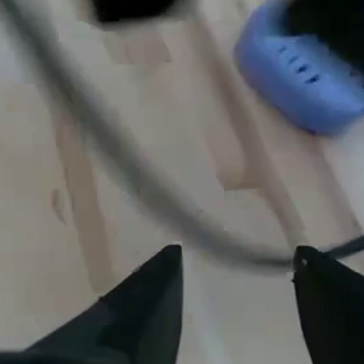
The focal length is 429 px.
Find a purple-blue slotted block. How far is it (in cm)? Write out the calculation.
Location: (301, 78)
Opposite edges: (245, 24), (352, 122)
Size in pixels = sqrt((352 - 245)^2 + (122 - 24)^2) = 145 px
Actual size: about 10.2 cm
Distance from the camera = focal length * actual size / size in pixels = 429 * 10.2 / 145 = 30.2 cm
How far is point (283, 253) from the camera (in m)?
0.249
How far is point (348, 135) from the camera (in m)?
0.323
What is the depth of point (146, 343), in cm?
6.3
